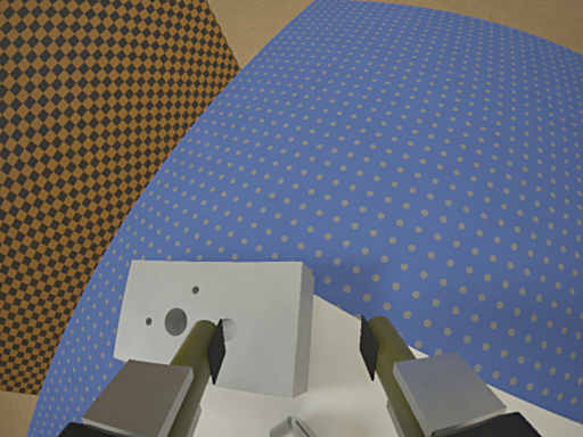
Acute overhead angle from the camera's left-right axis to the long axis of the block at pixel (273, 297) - 4 deg
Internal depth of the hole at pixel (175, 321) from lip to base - 17 millimetres
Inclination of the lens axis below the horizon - 59 deg
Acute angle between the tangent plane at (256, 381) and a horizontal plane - 0 deg
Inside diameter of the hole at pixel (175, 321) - 19 millimetres
